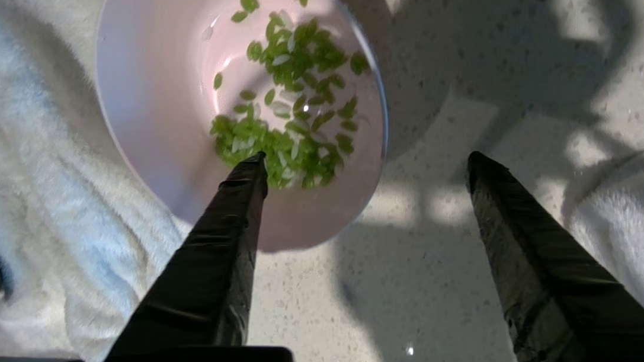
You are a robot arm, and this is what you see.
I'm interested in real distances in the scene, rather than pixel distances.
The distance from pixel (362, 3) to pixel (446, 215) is 10.0 cm.
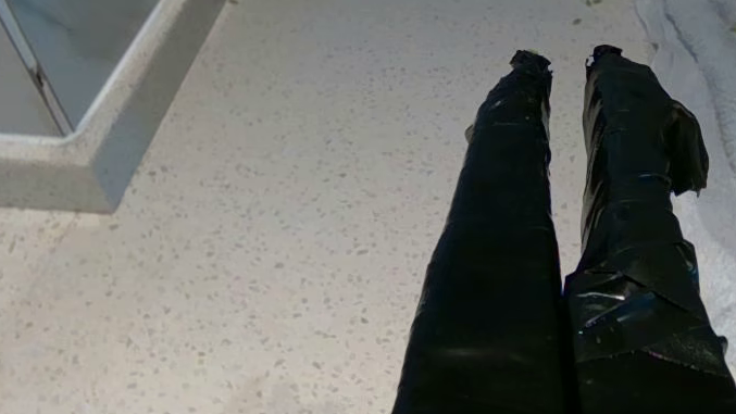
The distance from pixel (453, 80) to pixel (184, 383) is 24.0 cm.
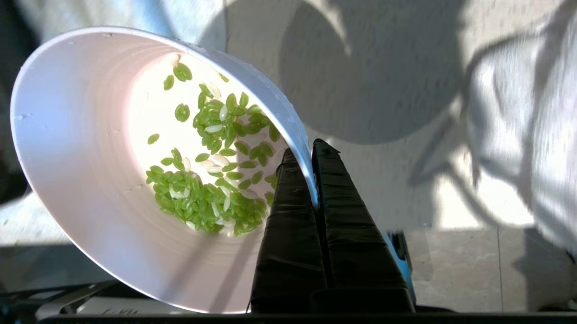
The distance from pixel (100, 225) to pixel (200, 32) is 15.2 cm.
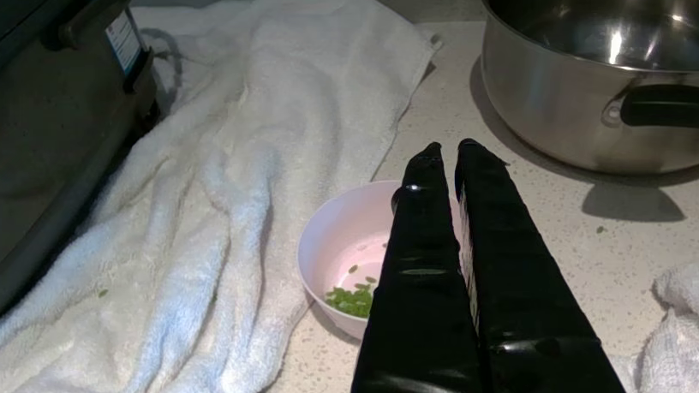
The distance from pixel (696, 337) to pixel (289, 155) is 30.5 cm.
